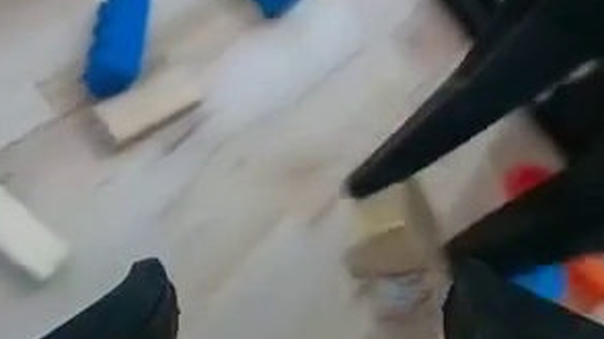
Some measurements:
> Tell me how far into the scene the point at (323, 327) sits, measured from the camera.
0.417 m
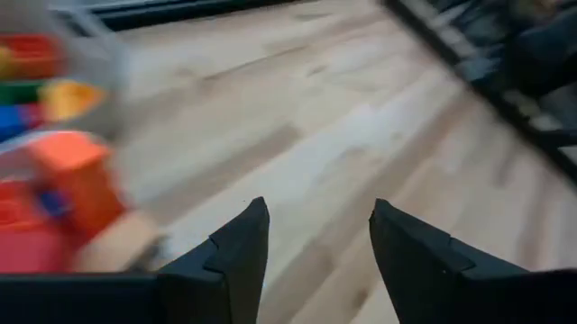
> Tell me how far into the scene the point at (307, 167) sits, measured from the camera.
0.345 m
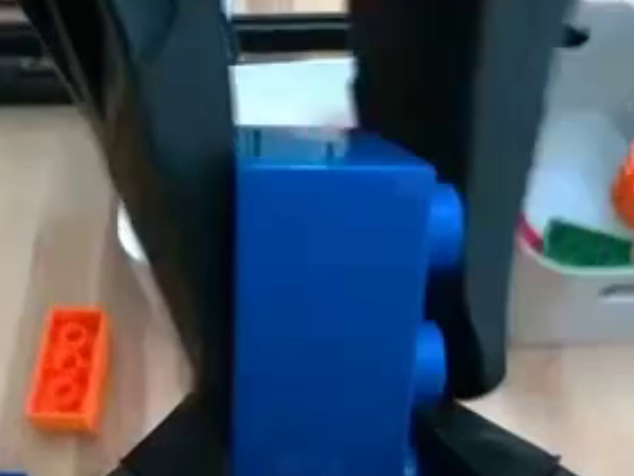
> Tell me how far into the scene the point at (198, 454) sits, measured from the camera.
0.076 m
